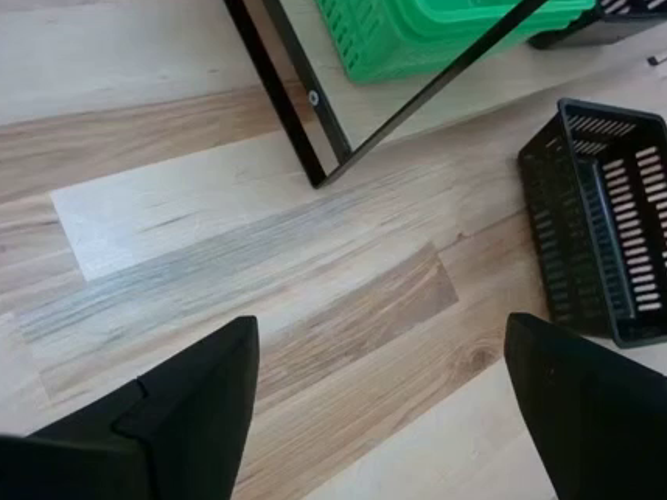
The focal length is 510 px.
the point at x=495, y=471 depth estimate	11 inches
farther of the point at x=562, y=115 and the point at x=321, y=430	the point at x=562, y=115
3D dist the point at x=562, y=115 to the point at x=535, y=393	11 inches
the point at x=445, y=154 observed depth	13 inches
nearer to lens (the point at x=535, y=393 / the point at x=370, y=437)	the point at x=535, y=393
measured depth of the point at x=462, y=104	11 inches
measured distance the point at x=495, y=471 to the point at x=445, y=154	8 inches
